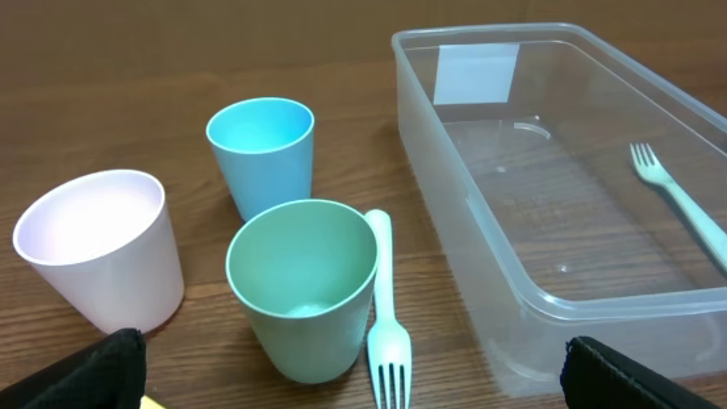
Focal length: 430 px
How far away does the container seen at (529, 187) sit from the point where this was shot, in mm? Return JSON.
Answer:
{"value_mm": 381}
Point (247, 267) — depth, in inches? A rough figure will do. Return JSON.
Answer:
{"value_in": 9}
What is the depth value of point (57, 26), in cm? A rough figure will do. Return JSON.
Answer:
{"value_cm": 51}
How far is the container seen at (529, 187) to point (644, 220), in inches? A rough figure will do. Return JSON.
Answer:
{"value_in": 4}
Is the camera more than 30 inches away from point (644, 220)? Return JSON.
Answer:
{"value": false}
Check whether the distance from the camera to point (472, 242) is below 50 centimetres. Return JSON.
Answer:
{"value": true}
